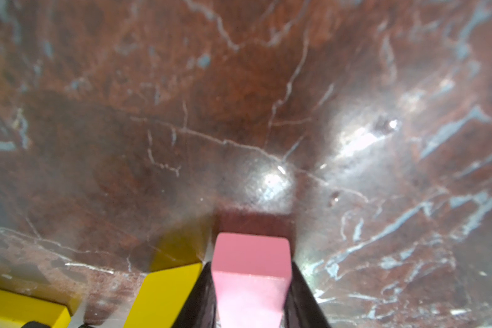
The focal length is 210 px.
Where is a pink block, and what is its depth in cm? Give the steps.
Location: (252, 260)
Edge pixels: (214, 281), (288, 288)
Apparent size = sqrt((288 - 214)^2 + (288 - 281)^2) = 74 px
Actual size ≈ 2.8 cm
Distance from the camera = focal length * actual size / apparent size = 210 * 2.8 / 74 = 7.9 cm
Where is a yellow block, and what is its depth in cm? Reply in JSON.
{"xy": [166, 287], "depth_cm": 10.2}
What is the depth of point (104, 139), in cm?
6.6
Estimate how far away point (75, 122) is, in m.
0.063
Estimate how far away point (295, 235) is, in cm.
8.4
